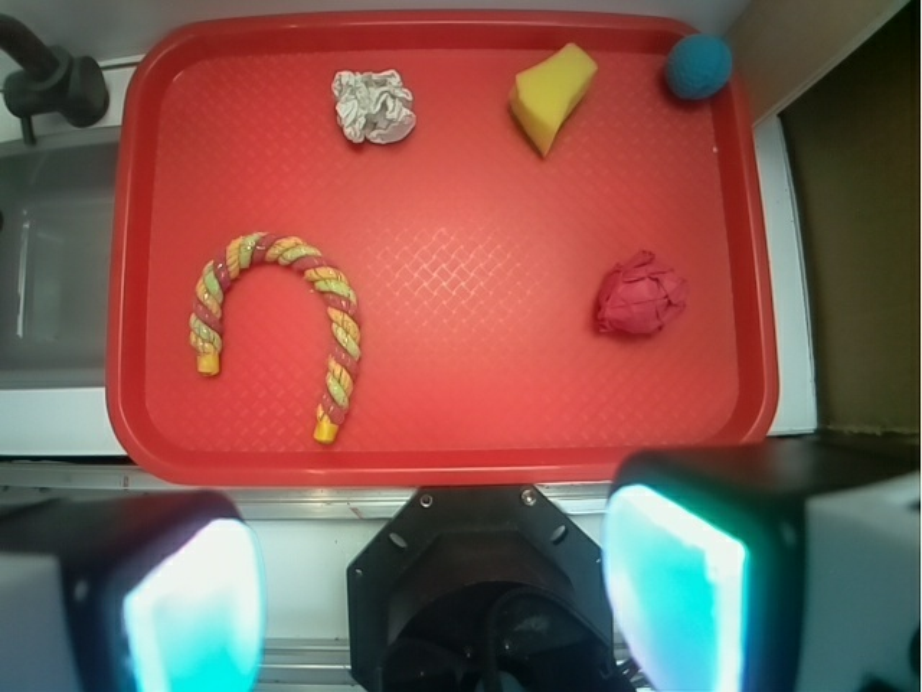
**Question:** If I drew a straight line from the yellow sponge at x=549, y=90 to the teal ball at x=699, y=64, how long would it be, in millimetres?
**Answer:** Just about 98 millimetres.

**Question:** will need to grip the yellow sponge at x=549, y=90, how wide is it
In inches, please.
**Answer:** Roughly 1.5 inches.

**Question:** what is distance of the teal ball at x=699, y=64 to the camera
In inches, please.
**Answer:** Roughly 11.0 inches.

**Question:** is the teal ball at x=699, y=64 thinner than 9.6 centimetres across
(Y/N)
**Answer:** Y

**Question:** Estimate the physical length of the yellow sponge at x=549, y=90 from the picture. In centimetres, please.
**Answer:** Around 6.1 centimetres, longest side.

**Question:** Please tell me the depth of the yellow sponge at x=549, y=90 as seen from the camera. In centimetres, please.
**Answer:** The camera is 28.0 centimetres from the yellow sponge at x=549, y=90.

